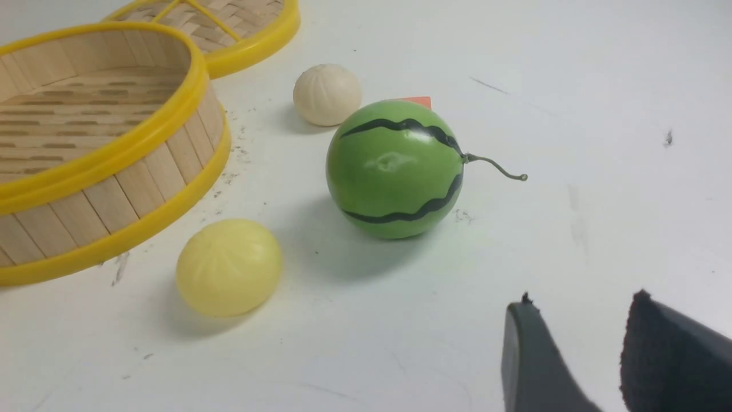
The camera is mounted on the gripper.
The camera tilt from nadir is 48 deg.
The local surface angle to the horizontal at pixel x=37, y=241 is 90 deg.
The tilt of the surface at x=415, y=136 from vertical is 54 deg.
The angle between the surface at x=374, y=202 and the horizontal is 81 deg.
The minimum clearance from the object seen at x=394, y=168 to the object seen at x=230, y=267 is 3.6 cm.
